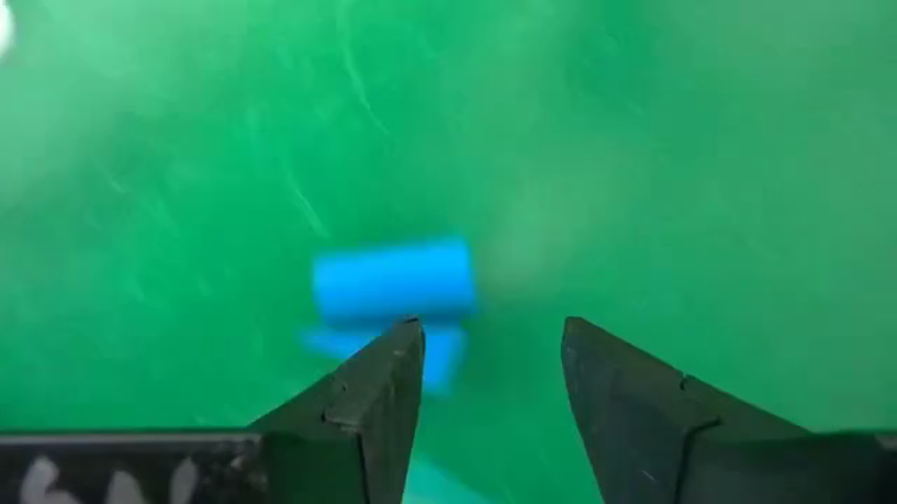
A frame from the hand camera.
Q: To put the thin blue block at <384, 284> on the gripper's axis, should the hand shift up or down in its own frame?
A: down
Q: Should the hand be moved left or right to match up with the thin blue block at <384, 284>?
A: left
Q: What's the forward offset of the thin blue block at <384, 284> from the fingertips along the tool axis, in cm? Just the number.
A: 8.6
